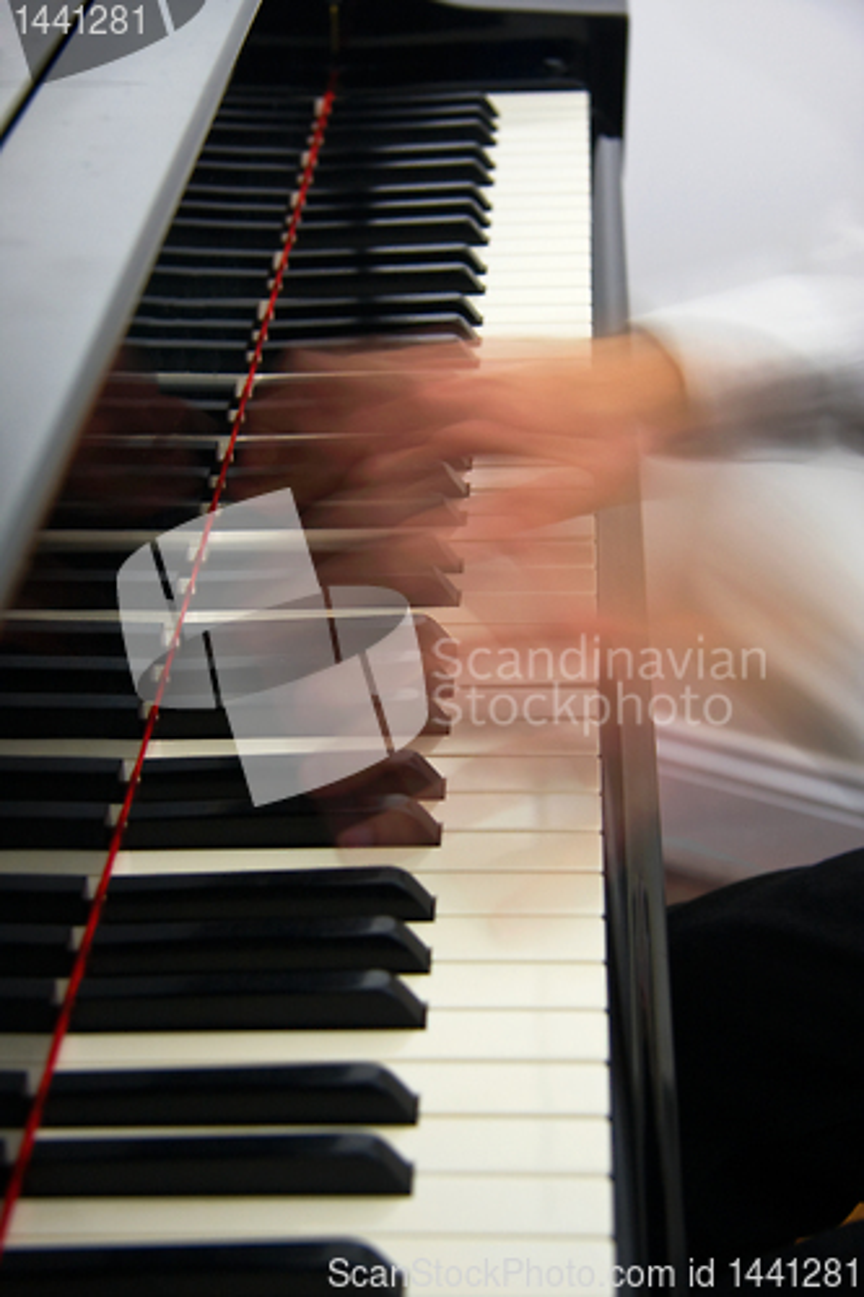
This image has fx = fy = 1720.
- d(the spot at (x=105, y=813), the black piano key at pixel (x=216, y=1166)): 102 millimetres
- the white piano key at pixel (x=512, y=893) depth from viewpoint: 487 millimetres
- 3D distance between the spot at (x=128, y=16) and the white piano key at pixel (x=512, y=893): 313 millimetres
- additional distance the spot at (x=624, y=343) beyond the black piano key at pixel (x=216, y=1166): 207 millimetres
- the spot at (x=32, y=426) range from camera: 427 millimetres
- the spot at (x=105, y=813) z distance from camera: 477 millimetres
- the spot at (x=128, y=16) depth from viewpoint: 565 millimetres
